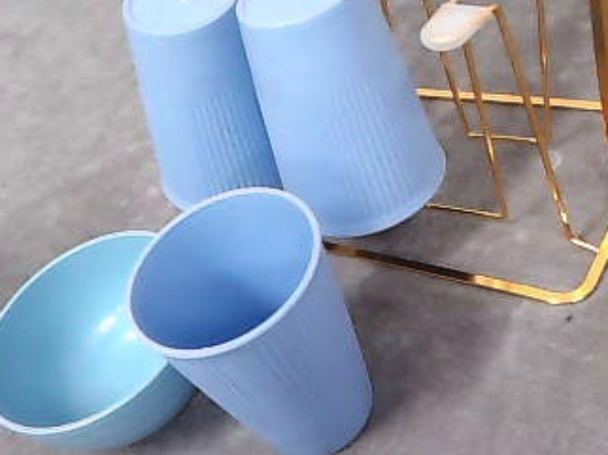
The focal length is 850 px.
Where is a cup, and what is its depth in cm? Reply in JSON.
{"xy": [235, 293], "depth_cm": 37.7}
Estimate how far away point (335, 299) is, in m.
0.331
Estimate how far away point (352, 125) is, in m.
0.368
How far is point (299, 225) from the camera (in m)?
0.336
